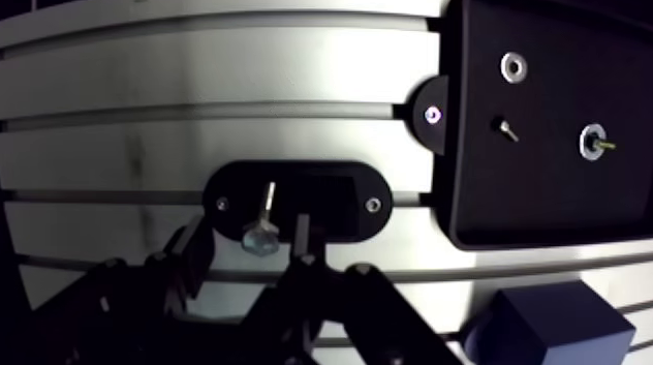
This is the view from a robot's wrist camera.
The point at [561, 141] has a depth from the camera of 21.4 cm.
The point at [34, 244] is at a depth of 22.4 cm.
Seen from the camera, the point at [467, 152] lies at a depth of 21.4 cm.
